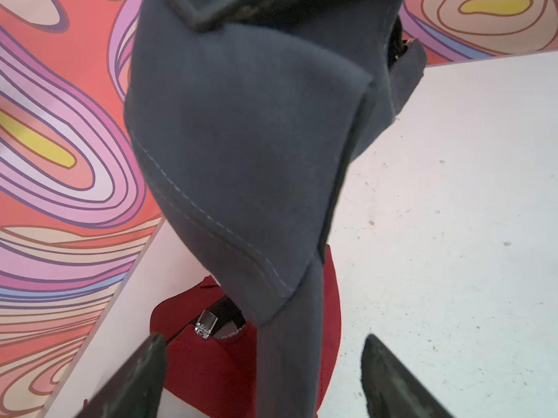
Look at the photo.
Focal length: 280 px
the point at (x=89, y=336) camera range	18.2 in.
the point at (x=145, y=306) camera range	17.4 in.
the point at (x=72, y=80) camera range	16.1 in.
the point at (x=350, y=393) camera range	11.4 in.
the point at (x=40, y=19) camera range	14.4 in.
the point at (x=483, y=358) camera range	10.7 in.
